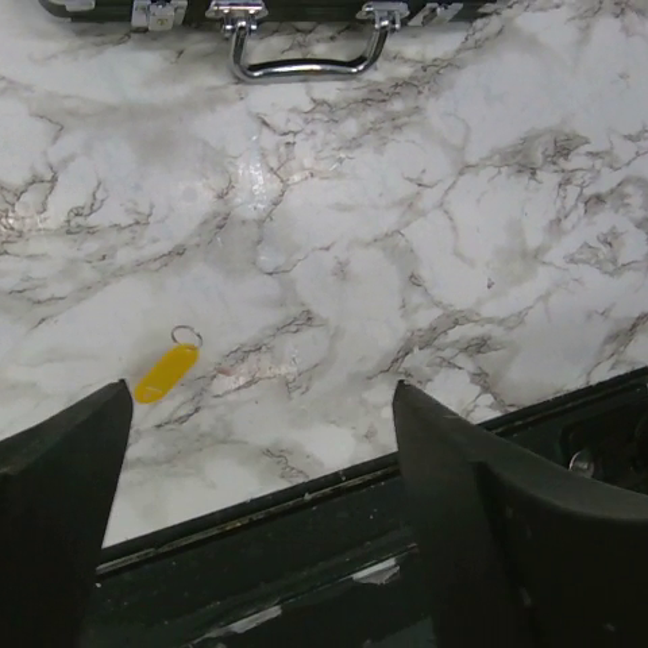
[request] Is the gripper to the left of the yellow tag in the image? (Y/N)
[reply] N
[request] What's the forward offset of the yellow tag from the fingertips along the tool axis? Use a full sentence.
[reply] To be level with the yellow tag, the gripper must still advance 11.8cm.
